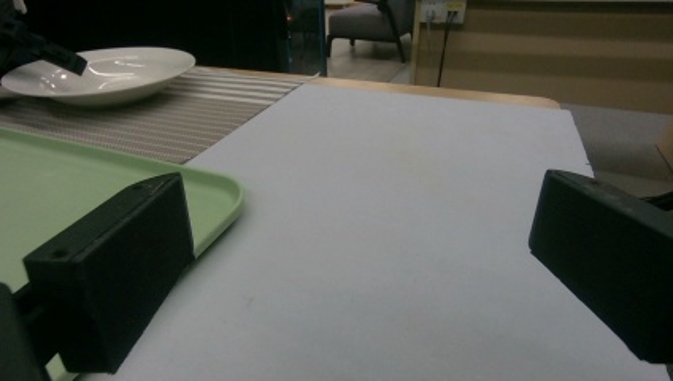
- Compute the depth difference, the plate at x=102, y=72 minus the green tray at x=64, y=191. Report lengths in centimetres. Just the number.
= 23.0
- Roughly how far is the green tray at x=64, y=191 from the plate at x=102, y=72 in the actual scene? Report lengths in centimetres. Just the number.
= 31.4
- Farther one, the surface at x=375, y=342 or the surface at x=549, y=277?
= surface at x=549, y=277
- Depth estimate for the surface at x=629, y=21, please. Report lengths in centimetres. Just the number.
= 117.6
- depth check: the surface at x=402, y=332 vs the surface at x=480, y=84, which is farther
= surface at x=480, y=84
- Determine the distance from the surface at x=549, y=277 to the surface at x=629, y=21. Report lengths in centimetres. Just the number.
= 147.9
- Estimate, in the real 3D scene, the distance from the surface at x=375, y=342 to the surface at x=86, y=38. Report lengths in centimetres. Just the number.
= 130.6
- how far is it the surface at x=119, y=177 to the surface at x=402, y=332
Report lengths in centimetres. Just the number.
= 25.2
